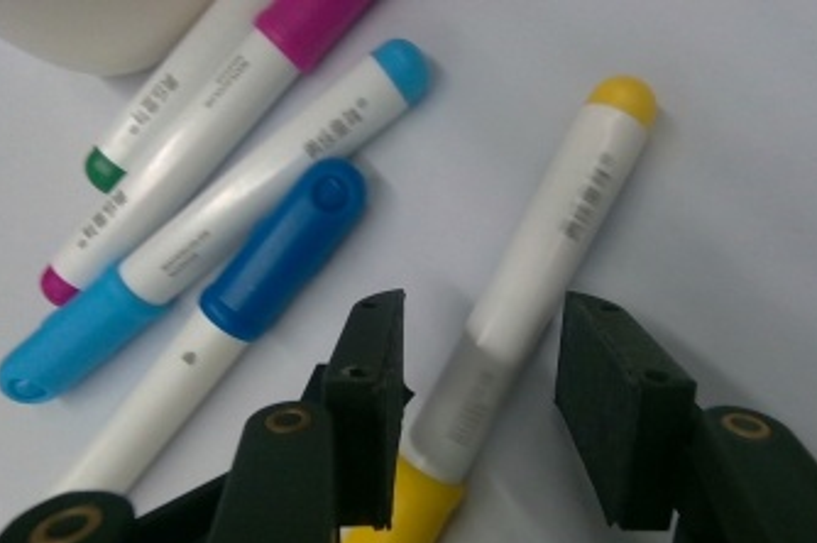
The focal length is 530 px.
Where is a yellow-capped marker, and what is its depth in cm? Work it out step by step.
Position in the image: (522, 299)
Opposite edges: (468, 319), (530, 353)
Size in pixels = sqrt((530 - 468)**2 + (353 - 319)**2) = 71 px
Real size ~ 1.5 cm
Distance = focal length * real size / size in pixels = 530 * 1.5 / 71 = 11.2 cm
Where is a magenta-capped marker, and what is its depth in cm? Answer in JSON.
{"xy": [302, 25], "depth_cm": 13.2}
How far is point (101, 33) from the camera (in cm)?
13.2
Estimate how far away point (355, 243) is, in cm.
13.2
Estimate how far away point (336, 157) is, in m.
0.127
